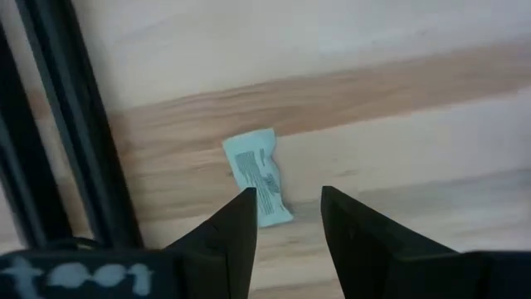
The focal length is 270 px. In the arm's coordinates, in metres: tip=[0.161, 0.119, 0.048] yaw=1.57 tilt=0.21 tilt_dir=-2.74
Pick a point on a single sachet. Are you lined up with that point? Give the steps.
Single sachet: at (259, 176)
Where the gripper would land: (292, 168)
Offset right in the picture ≈ -0.021 m
Offset up in the picture ≈ -0.006 m
Picture right, in the arm's axes = (cos(yaw), sin(yaw)) = (cos(1.57), sin(1.57)) = (0.001, 1.000)
Picture up, in the arm's axes = (-sin(yaw), cos(yaw)) = (-1.000, 0.001)
Move = offset right × picture right + offset up × picture up = -0.021 × (0.001, 1.000) + (-0.006) × (-1.000, 0.001) = (0.006, -0.021) m
Target = tip + move = (0.161, 0.119) + (0.006, -0.021) = (0.167, 0.098) m
Distance to move = √(0.006² + (-0.021)²) = 0.022 m
Lined up (within 0.02 m)? 0.022 ≥ 0.02, so no
